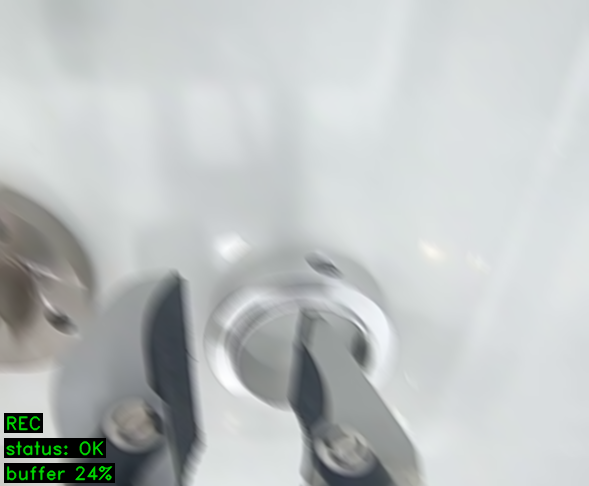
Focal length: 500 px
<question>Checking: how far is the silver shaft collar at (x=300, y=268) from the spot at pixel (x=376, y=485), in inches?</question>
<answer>2 inches.</answer>
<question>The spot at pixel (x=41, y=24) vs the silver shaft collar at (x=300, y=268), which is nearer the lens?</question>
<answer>The spot at pixel (x=41, y=24).</answer>
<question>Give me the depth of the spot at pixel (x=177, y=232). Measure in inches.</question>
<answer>5 inches.</answer>
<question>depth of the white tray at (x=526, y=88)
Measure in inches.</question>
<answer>4 inches.</answer>
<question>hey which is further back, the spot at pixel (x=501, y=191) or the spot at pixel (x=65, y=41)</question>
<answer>The spot at pixel (x=501, y=191).</answer>
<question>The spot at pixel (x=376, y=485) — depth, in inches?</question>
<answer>3 inches.</answer>
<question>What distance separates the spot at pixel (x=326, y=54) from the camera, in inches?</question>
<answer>4 inches.</answer>
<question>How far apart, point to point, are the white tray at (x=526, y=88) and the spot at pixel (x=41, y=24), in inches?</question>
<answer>4 inches.</answer>
